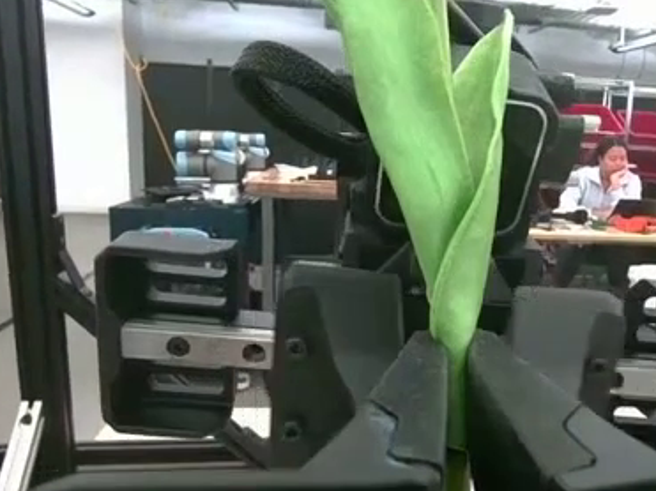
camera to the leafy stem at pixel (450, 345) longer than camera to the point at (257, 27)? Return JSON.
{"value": false}
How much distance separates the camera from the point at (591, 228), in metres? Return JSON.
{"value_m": 3.08}
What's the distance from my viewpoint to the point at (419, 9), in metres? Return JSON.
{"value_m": 0.10}
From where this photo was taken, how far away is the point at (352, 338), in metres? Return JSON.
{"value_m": 0.13}
